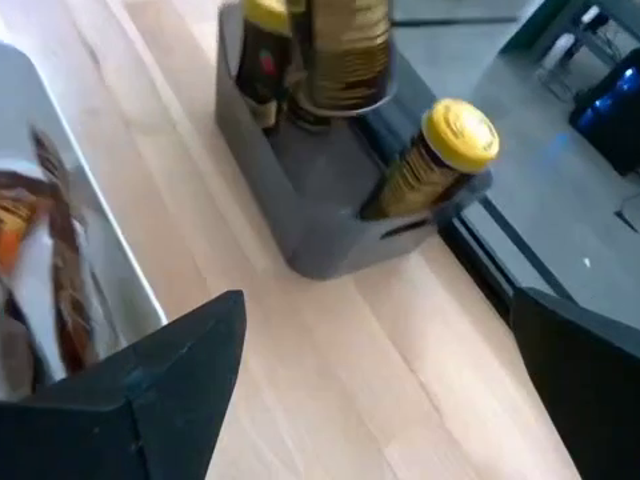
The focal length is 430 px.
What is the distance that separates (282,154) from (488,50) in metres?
2.89

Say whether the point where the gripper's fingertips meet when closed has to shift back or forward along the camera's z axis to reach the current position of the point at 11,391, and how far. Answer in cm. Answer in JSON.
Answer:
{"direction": "forward", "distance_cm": 3.9}

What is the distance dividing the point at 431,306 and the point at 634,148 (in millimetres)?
2716

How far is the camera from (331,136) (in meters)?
0.39

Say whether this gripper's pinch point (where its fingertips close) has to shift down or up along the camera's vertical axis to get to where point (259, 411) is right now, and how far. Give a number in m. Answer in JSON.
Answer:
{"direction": "down", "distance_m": 0.076}

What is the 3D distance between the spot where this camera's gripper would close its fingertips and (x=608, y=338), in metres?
0.05

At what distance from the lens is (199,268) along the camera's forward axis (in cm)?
27.4

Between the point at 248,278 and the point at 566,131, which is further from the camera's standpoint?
the point at 566,131

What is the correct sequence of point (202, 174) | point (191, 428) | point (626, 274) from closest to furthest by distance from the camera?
point (191, 428)
point (202, 174)
point (626, 274)

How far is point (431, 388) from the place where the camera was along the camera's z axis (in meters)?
0.28

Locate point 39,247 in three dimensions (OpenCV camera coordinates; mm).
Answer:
(-155, 4, 242)

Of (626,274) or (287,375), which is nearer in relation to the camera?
(287,375)

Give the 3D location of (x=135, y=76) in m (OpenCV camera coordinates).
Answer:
(-0.148, -0.131, 0.347)

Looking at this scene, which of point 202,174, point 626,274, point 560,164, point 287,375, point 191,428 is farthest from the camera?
point 560,164

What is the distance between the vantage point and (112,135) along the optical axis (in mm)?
308

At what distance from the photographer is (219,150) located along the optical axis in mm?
332

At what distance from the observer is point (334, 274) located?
0.29 m

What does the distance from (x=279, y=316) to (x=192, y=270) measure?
0.202 feet

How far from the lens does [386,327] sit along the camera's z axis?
29.4cm

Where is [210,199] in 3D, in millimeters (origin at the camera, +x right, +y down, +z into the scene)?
(-77, -29, 305)

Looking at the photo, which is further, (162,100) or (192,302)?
(162,100)

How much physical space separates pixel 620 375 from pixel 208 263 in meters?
0.24

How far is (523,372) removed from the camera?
311 mm

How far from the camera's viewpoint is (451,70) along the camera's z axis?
241.6 cm

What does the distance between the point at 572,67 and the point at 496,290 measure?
3.44 m

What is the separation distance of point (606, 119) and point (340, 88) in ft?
9.38

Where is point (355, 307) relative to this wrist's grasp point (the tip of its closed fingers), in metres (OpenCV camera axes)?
(0.010, 0.028, 0.186)
